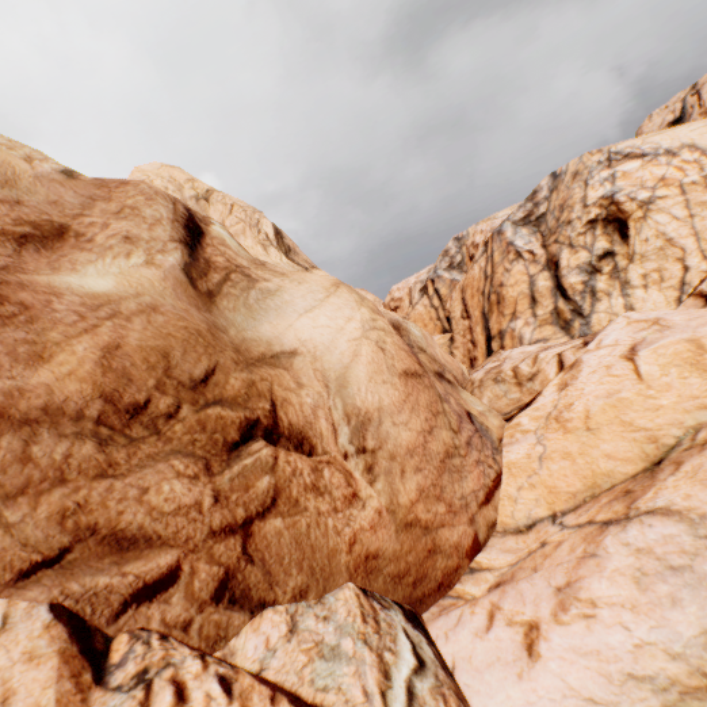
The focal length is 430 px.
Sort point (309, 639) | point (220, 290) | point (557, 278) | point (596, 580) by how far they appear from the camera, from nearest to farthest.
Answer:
point (309, 639)
point (596, 580)
point (220, 290)
point (557, 278)

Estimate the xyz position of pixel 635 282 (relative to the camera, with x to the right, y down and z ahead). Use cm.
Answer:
(1384, -348, 2078)

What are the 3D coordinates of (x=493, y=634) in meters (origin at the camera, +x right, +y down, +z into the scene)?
(2.35, 4.69, 7.16)

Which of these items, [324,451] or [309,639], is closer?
[309,639]

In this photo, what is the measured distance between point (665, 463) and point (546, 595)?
368 cm

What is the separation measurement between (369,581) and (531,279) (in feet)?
71.4

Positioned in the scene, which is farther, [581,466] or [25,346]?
[581,466]

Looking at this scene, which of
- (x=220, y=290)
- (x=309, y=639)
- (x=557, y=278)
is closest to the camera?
(x=309, y=639)

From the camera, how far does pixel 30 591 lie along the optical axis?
5127 millimetres

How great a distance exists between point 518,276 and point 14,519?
25.5 metres

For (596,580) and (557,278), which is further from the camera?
(557,278)

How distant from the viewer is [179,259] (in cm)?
807

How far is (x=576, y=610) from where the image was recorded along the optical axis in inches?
269

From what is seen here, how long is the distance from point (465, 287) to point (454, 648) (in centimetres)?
2930

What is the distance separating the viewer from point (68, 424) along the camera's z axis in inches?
228

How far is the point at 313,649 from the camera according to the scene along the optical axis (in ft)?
19.8

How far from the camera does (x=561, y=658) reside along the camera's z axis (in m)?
6.25

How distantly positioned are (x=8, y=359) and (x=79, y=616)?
3.32 meters

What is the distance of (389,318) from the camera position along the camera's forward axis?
41.0ft

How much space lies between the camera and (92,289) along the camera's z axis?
7.10 metres

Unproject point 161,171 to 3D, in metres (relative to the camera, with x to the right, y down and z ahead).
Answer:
(-7.68, -7.32, 17.68)

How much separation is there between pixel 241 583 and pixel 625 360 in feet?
33.1

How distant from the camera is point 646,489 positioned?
26.6 ft
